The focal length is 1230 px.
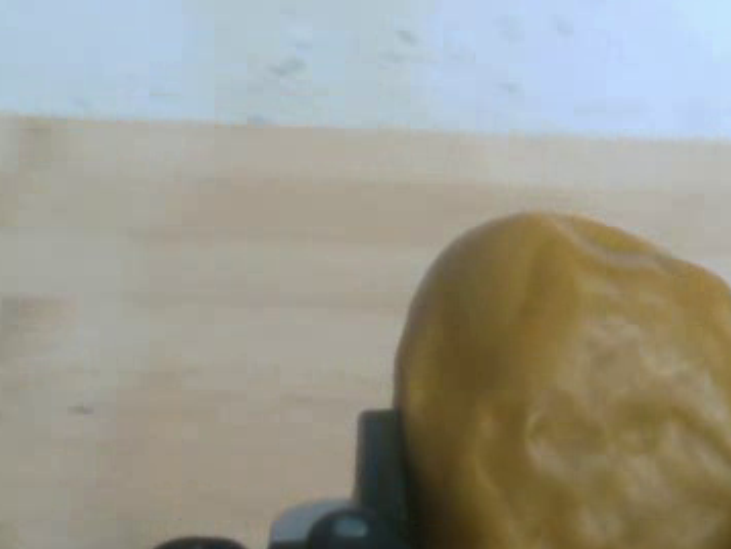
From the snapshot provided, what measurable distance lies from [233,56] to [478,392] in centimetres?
31.8

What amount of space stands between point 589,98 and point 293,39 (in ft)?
0.367

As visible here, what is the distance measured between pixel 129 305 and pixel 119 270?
1.3cm

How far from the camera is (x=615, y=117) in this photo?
454 millimetres

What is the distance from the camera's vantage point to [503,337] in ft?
0.522

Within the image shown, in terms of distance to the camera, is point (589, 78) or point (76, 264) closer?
point (76, 264)

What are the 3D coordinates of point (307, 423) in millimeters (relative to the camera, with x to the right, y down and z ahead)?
(-18, 46, 383)

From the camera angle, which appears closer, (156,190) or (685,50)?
(156,190)

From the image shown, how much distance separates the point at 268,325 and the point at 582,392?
0.250 m

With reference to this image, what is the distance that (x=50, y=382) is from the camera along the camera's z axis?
0.381 m

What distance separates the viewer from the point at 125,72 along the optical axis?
446 mm

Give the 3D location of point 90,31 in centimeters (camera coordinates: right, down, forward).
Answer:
(-10.1, -9.0, 45.3)

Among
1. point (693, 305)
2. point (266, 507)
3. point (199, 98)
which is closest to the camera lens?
point (693, 305)

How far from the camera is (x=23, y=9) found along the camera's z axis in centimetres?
45.5

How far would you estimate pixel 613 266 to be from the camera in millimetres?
166

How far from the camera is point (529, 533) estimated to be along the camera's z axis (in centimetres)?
14.7

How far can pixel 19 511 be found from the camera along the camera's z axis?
0.363 m

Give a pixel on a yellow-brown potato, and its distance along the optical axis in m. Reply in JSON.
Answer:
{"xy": [578, 435], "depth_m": 0.151}
